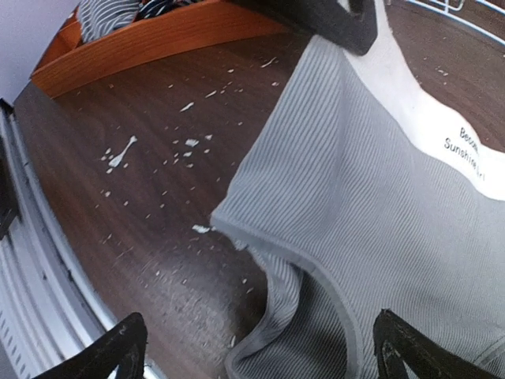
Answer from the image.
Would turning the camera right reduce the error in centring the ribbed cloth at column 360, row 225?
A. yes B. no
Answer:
A
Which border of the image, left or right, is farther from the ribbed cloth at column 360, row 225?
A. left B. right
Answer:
A
